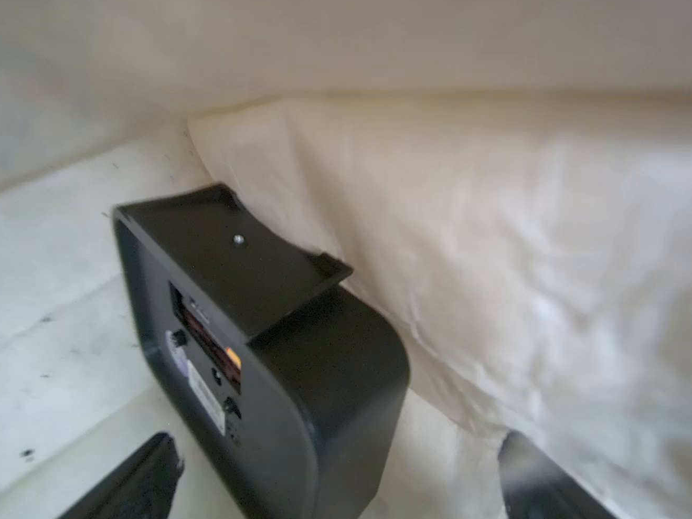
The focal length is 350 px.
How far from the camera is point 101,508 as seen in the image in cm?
6.8

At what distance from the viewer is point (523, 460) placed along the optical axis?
86 millimetres

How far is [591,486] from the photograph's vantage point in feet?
0.314

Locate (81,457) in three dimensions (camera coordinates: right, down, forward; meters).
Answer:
(-0.134, 0.093, 0.176)

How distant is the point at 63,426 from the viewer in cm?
18.0

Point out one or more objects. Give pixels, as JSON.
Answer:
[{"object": "black alarm clock", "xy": [276, 365]}]

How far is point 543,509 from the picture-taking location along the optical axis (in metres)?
0.078

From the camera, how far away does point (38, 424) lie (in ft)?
0.574

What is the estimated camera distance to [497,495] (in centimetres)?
15.6

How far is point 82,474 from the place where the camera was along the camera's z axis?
17.3cm

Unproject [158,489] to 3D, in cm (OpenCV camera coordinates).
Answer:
(-4.6, 5.2, 8.6)
